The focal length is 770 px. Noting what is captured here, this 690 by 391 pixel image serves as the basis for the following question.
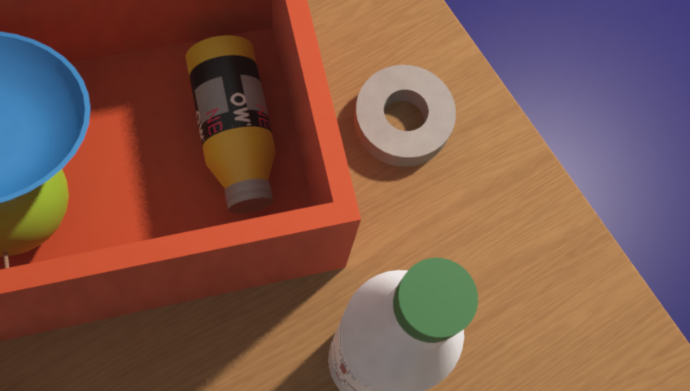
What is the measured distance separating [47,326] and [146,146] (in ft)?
0.450

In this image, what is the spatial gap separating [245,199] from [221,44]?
0.108 m

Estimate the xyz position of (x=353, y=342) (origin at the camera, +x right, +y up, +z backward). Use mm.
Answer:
(4, -69, -361)

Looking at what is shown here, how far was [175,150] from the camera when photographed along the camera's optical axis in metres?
0.537

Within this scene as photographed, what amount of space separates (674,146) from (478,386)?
1.034 meters

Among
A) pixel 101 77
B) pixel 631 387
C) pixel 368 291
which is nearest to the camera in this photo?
pixel 368 291

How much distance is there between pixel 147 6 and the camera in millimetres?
508

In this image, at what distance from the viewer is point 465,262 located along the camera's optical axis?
0.530 meters

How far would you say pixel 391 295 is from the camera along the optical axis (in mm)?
316

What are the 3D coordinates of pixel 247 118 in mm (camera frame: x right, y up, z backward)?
(-63, 50, -499)

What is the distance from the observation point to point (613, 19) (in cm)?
145.3

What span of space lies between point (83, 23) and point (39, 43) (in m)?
0.052

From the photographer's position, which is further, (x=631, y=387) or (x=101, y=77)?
(x=101, y=77)

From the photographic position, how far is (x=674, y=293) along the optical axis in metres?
1.298

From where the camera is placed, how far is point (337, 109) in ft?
1.831

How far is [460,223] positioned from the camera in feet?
1.766

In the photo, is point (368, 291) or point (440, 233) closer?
point (368, 291)

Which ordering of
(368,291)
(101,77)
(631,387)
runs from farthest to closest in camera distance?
(101,77)
(631,387)
(368,291)

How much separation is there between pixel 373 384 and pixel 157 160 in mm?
249

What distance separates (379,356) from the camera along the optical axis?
34.5 cm

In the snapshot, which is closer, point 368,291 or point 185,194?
point 368,291

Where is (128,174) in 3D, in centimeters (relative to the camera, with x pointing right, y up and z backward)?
(-14.9, 1.4, -52.9)

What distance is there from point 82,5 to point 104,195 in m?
0.126
